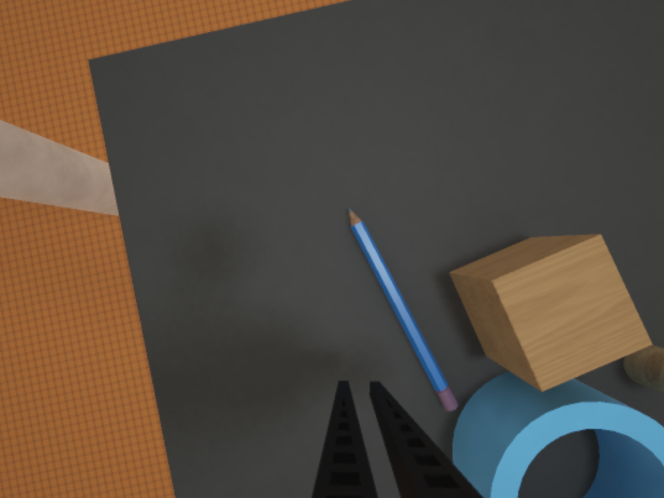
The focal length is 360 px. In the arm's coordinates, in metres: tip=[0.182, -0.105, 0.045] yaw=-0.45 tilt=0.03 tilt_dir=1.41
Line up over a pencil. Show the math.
Pencil: pixel (403, 313)
Where the gripper would land: (347, 349)
Offset right in the image ≈ 0.032 m
Offset up in the image ≈ 0.024 m
Image right, in the arm's axes = (cos(yaw), sin(yaw)) = (cos(-0.45), sin(-0.45)) = (0.900, -0.435)
Image up, in the arm's axes = (-sin(yaw), cos(yaw)) = (0.435, 0.900)
Move = offset right × image right + offset up × image up = 0.032 × (0.900, -0.435) + 0.024 × (0.435, 0.900) = (0.039, 0.008) m
Target = tip + move = (0.182, -0.105) + (0.039, 0.008) = (0.221, -0.097) m
Distance to move = √(0.039² + 0.008²) = 0.040 m
Lined up before the move (within 0.02 m)? 0.040 ≥ 0.02, so no
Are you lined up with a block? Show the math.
Block: pixel (550, 308)
Where the gripper would land: (347, 349)
Offset right in the image ≈ 0.089 m
Offset up in the image ≈ 0.036 m
Image right, in the arm's axes = (cos(yaw), sin(yaw)) = (cos(-0.45), sin(-0.45)) = (0.900, -0.435)
Image up, in the arm's axes = (-sin(yaw), cos(yaw)) = (0.435, 0.900)
Move = offset right × image right + offset up × image up = 0.089 × (0.900, -0.435) + 0.036 × (0.435, 0.900) = (0.096, -0.006) m
Target = tip + move = (0.182, -0.105) + (0.096, -0.006) = (0.278, -0.111) m
Distance to move = √(0.096² + (-0.006)²) = 0.096 m
Lined up (within 0.02 m)? 0.096 ≥ 0.02, so no
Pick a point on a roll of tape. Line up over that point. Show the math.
Roll of tape: pixel (623, 473)
Where the gripper would land: (347, 349)
Offset right in the image ≈ 0.153 m
Offset up in the image ≈ -0.060 m
Image right, in the arm's axes = (cos(yaw), sin(yaw)) = (cos(-0.45), sin(-0.45)) = (0.900, -0.435)
Image up, in the arm's axes = (-sin(yaw), cos(yaw)) = (0.435, 0.900)
Move = offset right × image right + offset up × image up = 0.153 × (0.900, -0.435) + (-0.060) × (0.435, 0.900) = (0.112, -0.121) m
Target = tip + move = (0.182, -0.105) + (0.112, -0.121) = (0.294, -0.226) m
Distance to move = √(0.112² + (-0.121)²) = 0.165 m
Lined up before the move (within 0.02 m)? 0.165 ≥ 0.02, so no
